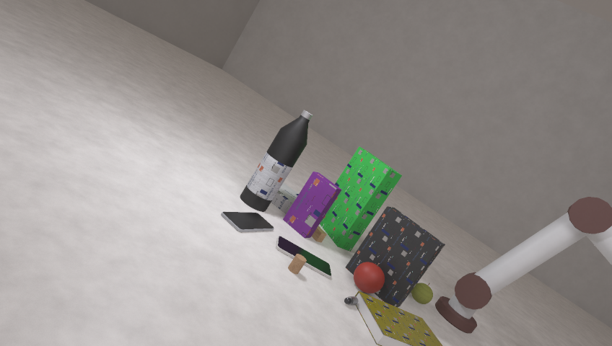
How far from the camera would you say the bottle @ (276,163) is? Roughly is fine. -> approx. 1077mm
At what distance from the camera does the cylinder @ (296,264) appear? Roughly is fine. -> approx. 869mm
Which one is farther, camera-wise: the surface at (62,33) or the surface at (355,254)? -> the surface at (62,33)
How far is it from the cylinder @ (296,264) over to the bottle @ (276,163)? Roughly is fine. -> approx. 316mm
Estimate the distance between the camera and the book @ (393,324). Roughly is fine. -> approx. 864mm
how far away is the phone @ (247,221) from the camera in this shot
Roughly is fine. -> approx. 970mm
